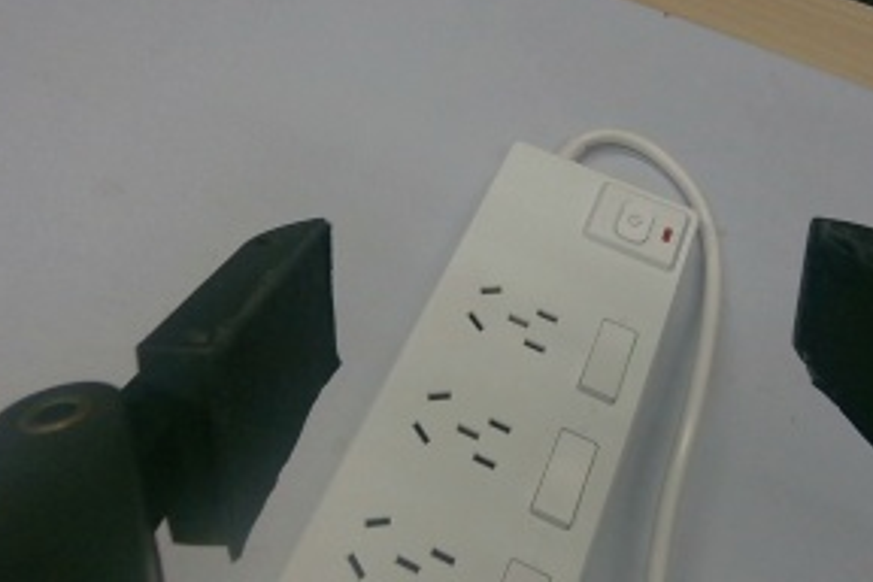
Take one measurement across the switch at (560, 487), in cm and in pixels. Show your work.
True span: about 2.8 cm
Edge pixels: (550, 520), (578, 437)
Span in pixels = sqrt((578 - 550)^2 + (520 - 437)^2) = 88 px
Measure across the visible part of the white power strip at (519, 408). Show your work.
True span: about 8.3 cm
Edge pixels: (401, 360), (623, 450)
Span in pixels = sqrt((623 - 401)^2 + (450 - 360)^2) = 240 px
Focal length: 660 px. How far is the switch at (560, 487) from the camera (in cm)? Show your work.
Distance = focal length * true span / span in pixels = 660 * 2.8 / 88 = 21.0 cm
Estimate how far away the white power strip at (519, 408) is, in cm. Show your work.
Distance = focal length * true span / span in pixels = 660 * 8.3 / 240 = 22.8 cm
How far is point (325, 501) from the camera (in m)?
0.210
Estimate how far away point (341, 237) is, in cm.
28.3
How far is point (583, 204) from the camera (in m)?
0.271
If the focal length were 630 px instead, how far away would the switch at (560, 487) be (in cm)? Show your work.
Distance = focal length * true span / span in pixels = 630 * 2.8 / 88 = 20.0 cm
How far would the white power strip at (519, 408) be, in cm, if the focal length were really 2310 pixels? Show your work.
Distance = focal length * true span / span in pixels = 2310 * 8.3 / 240 = 79.9 cm
